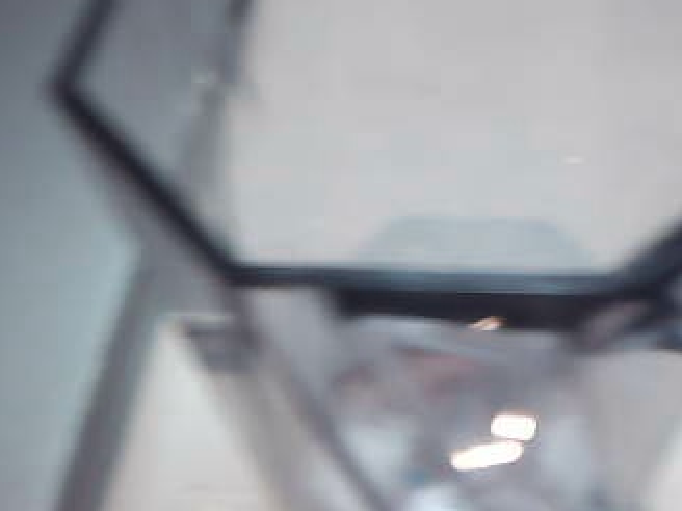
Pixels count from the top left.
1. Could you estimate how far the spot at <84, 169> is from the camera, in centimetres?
20.5 cm or so.
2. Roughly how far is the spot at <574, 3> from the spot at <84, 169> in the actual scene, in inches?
Just about 5.3 in.
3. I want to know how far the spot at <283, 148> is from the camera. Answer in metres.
The camera is 0.231 m from the spot at <283, 148>.
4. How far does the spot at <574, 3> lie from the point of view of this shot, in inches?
Close to 9.9 in.
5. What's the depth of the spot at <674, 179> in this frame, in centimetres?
About 20.9 cm from the camera.
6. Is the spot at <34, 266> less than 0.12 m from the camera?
nope
